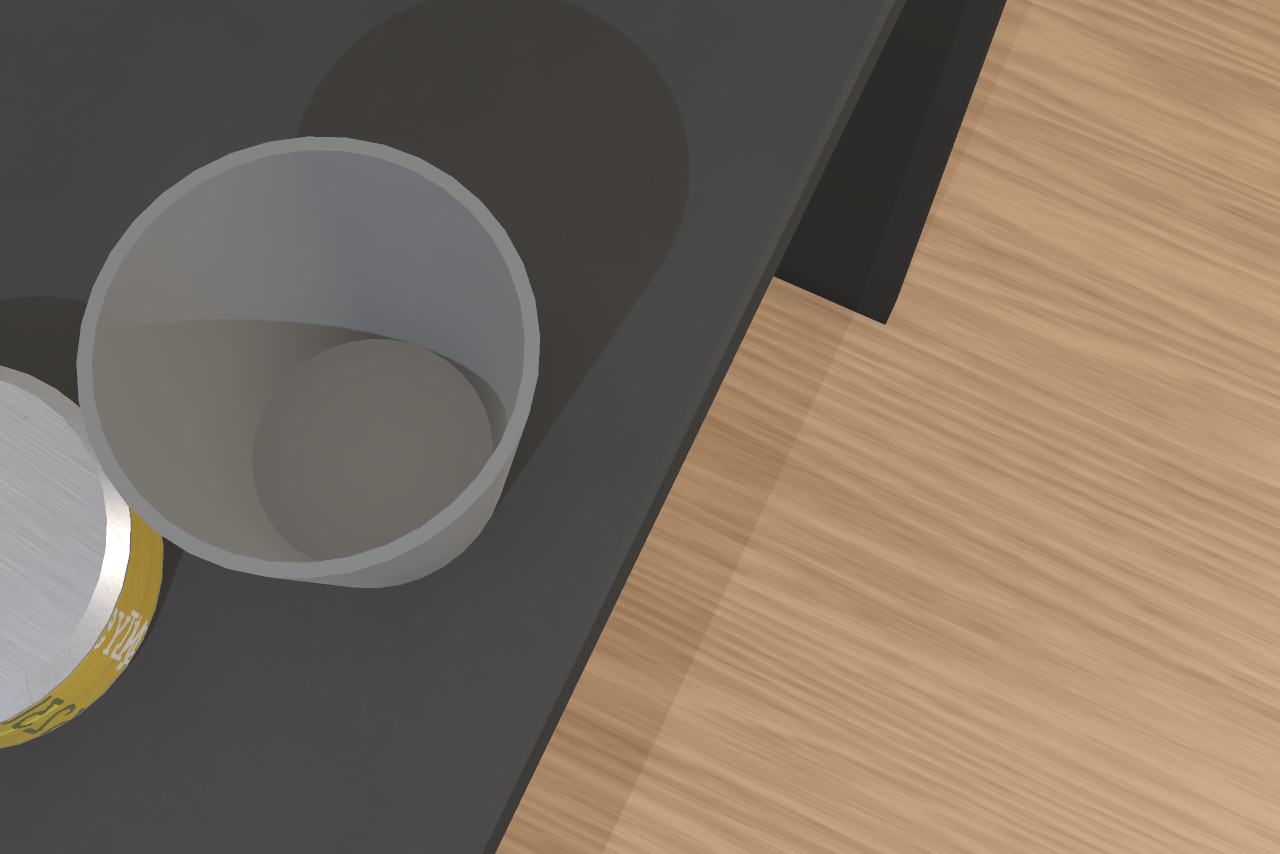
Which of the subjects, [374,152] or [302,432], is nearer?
[374,152]

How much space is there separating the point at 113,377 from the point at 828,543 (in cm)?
90.1

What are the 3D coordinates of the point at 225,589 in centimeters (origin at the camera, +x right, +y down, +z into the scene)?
(-9.7, 3.8, 42.3)

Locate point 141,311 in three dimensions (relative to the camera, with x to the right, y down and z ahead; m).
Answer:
(-0.102, -0.024, 0.368)

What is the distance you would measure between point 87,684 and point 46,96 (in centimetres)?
15.5

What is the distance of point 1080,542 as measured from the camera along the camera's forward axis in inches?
48.15

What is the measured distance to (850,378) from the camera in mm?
1257

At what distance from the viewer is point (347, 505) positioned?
0.424 metres

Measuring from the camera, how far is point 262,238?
0.385 metres

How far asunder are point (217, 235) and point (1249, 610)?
984 millimetres

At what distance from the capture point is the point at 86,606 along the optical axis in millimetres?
387

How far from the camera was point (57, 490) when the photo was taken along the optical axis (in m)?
0.394

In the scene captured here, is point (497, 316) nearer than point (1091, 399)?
Yes

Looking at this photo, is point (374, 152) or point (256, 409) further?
point (256, 409)

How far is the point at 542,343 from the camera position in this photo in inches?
17.25

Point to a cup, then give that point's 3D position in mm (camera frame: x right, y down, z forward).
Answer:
(312, 363), at (-79, -15, 433)

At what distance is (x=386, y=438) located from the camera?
0.428m
